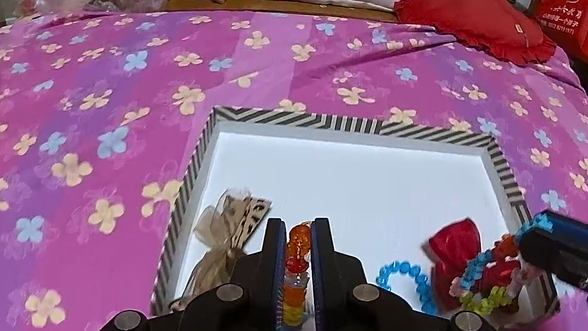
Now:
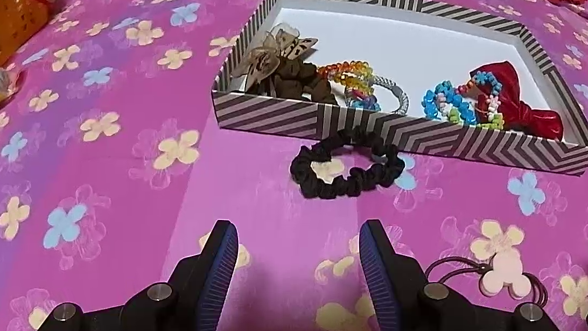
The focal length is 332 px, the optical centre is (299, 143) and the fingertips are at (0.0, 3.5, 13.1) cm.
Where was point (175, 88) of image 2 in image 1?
[112, 265]
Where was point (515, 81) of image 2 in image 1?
[475, 244]
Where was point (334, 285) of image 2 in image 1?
out of view
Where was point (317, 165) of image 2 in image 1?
out of view
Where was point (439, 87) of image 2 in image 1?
[394, 265]
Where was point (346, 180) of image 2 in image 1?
out of view
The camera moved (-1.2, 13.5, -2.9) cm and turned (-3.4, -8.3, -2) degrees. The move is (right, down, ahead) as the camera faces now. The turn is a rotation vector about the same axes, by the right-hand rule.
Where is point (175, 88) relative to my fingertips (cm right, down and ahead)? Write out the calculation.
In image 1: (112, 265)
Lens distortion: too large to triangulate
Depth by eye: about 29.1 cm
Right of the camera: about -11.6 cm
Down from the camera: about -5.1 cm
Offset = (right, down, depth) - fingertips = (-11.6, -5.1, 29.1) - (0.0, 3.5, 13.1) = (-11.6, -8.6, 16.0) cm
Between the fingers? no
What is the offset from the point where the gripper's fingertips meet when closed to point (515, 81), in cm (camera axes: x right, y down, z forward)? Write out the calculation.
In image 1: (475, 244)
Lens distortion: too large to triangulate
Depth by eye: about 25.7 cm
Right of the camera: about 20.0 cm
Down from the camera: about -5.7 cm
Offset = (right, down, depth) - fingertips = (20.0, -5.7, 25.7) - (0.0, 3.5, 13.1) = (20.0, -9.2, 12.6) cm
Between the fingers? no
